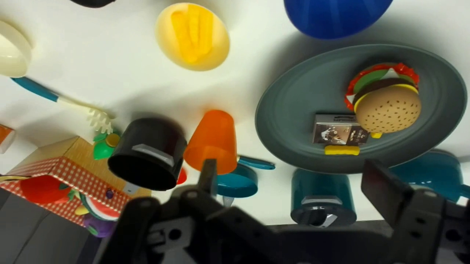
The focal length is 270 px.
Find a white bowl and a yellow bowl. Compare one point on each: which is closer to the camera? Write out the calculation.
White bowl: at (14, 40), depth: about 34.4 cm
Yellow bowl: at (220, 45), depth: about 30.4 cm
Depths: 30.4 < 34.4
Answer: yellow bowl
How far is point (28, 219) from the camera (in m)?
1.210
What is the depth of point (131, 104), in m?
0.447
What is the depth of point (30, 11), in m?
0.327
